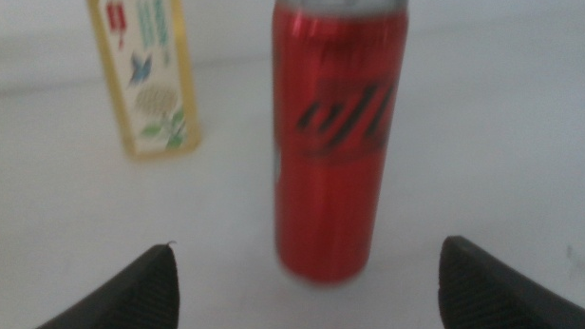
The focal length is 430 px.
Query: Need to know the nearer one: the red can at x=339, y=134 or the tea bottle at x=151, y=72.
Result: The red can.
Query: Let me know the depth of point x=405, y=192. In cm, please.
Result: About 30.4 centimeters.
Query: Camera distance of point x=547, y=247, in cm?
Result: About 26.2 centimeters.
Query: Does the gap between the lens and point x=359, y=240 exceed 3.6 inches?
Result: Yes.
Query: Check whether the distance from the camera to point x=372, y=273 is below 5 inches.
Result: No.
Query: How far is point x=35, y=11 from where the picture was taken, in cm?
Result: About 41.2 centimeters.
